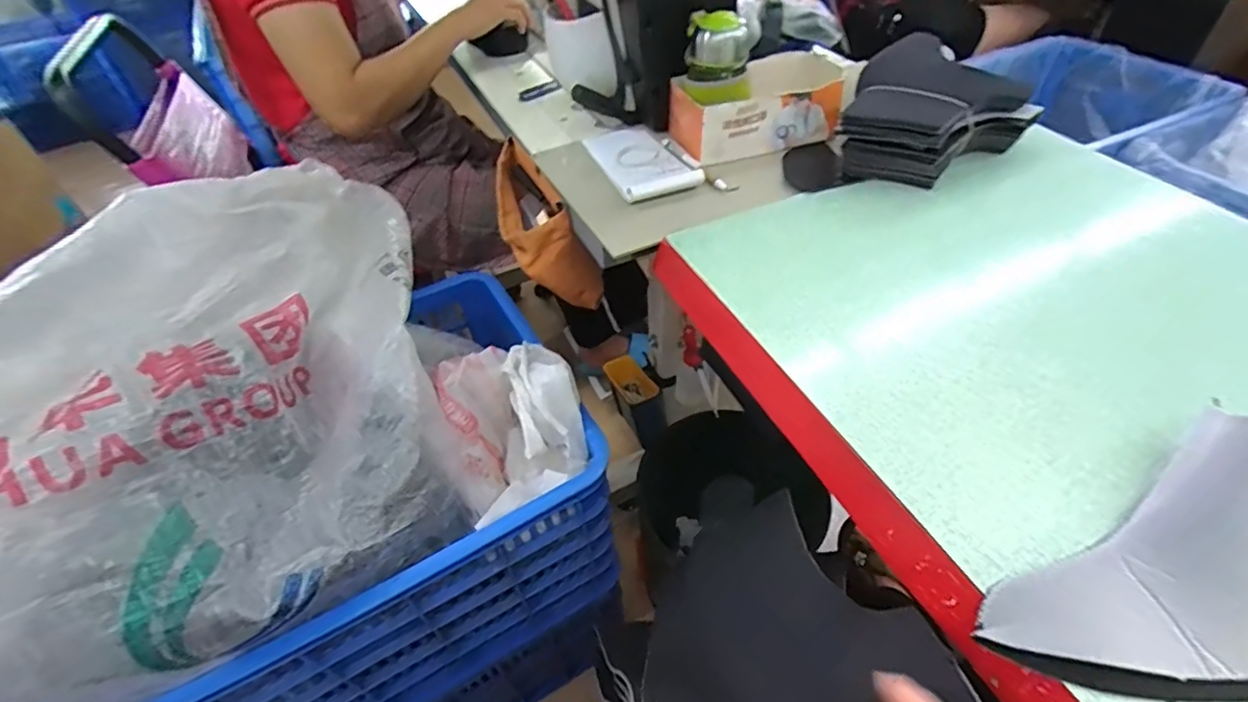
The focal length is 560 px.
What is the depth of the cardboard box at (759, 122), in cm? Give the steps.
Edge pixels: (668, 122), (858, 78)
True span ≈ 24.3 cm
Span in the image = √((858 − 668)² + (122 − 78)²) = 195 px
Depth = focal length × true span / span in the image = 560 × 24.3 / 195 = 69.8 cm
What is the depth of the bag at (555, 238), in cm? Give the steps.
Edge pixels: (504, 142), (597, 308)
True span ≈ 26.2 cm
Span in the image = √((597 − 504)² + (308 − 142)²) = 190 px
Depth = focal length × true span / span in the image = 560 × 26.2 / 190 = 77.2 cm
